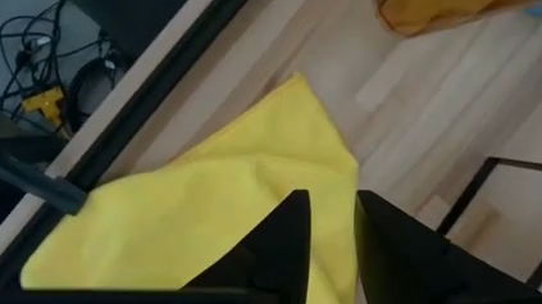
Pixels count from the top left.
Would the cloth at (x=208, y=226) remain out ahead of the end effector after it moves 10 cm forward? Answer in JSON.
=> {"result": true}
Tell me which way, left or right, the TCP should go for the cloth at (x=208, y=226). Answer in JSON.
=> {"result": "left"}
